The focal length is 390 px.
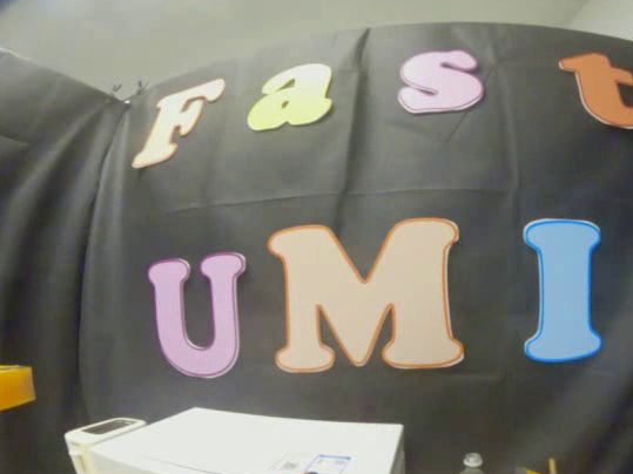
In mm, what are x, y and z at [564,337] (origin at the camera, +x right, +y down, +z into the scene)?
(451, 195, 556)

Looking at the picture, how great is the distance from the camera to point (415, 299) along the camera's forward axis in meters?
0.664

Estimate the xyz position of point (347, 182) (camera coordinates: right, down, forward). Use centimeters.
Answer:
(5.8, -12.9, 77.4)

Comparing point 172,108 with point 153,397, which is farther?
point 172,108

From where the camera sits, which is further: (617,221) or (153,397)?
(153,397)

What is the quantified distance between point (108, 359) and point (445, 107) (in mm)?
1123

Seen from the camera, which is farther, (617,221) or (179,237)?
(179,237)

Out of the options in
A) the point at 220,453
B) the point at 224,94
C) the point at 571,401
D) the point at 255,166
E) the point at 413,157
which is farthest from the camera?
the point at 224,94

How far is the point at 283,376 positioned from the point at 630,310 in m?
0.719

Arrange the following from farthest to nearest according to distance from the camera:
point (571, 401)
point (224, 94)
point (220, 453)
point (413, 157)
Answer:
point (224, 94)
point (413, 157)
point (571, 401)
point (220, 453)

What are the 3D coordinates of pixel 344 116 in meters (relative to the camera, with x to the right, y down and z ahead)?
(0.047, -0.312, 0.816)

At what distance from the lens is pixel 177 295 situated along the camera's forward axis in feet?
2.778

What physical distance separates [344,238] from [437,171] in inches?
9.39

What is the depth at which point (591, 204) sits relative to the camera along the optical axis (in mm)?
593

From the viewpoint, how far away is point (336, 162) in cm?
79.0

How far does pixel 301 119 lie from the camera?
0.852m

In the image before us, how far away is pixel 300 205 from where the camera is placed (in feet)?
2.593

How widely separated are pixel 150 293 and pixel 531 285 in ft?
2.853

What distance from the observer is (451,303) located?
0.643 meters

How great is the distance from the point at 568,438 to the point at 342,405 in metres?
0.468

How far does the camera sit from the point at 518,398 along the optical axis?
558 millimetres

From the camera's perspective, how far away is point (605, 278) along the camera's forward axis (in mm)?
553

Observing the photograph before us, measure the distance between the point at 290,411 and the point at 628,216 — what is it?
0.837 metres
